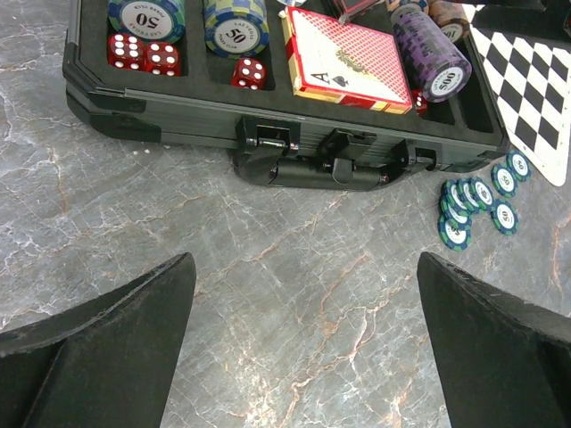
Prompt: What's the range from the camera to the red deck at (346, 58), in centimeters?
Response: about 25.8 cm

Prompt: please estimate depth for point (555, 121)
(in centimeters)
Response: about 49.6 cm

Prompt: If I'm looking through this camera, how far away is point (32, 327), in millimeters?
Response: about 85 mm

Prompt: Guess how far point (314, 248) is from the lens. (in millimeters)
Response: about 289 mm

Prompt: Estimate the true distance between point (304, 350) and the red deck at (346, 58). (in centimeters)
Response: about 20.1 cm

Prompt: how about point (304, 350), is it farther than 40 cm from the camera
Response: no

